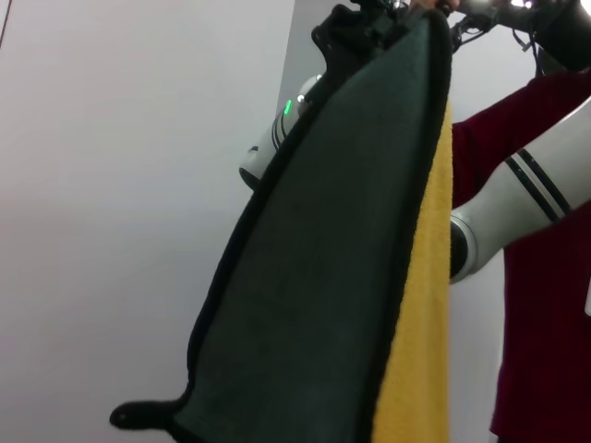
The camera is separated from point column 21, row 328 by 28.6 in.
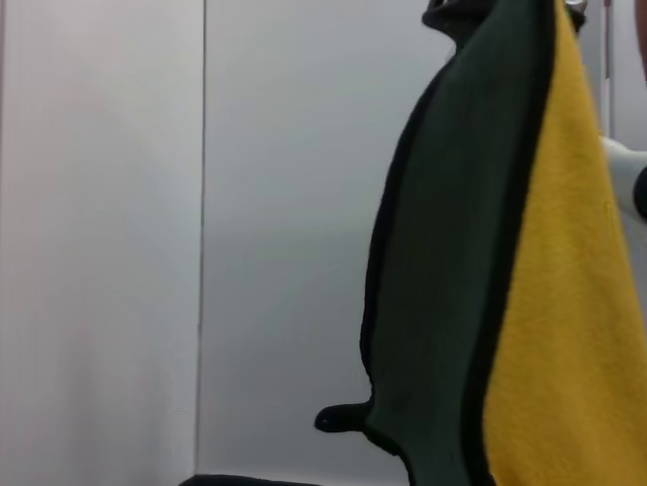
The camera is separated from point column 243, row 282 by 34.0 in.
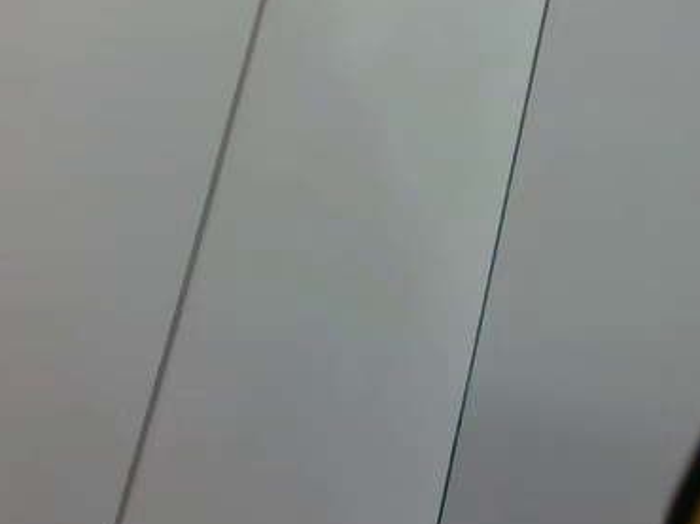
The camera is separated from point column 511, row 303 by 35.9 in.
